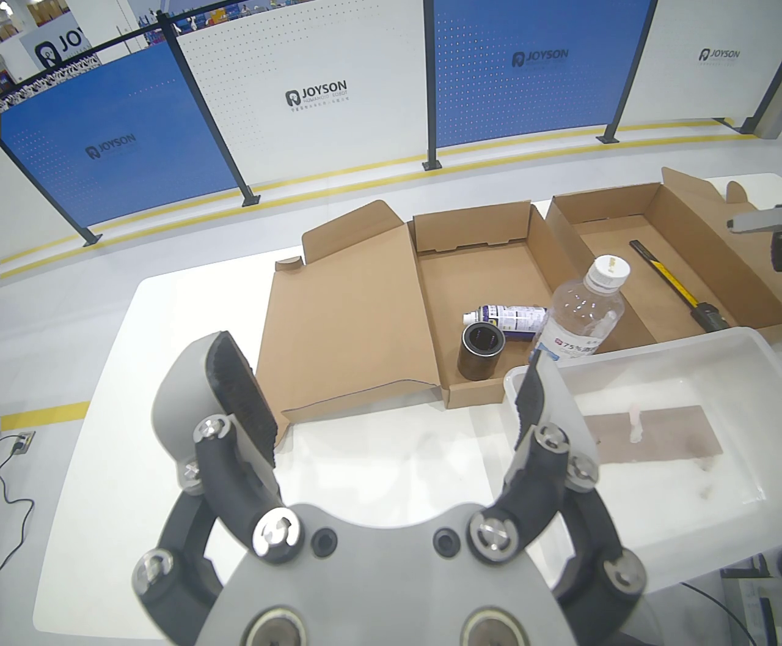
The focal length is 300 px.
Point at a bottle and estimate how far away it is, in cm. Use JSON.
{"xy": [584, 310], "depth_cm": 27.8}
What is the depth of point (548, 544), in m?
0.292
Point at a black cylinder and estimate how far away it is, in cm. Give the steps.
Position in the image: (481, 342)
Opposite edges: (460, 348), (499, 355)
Span in the image = √((499 - 460)² + (355 - 348)²) = 40 px
Real span ≈ 4.5 cm
Distance = focal length · real span / span in the image = 300 · 4.5 / 40 = 33.8 cm
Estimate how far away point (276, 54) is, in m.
1.647
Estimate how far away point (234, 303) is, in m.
0.541
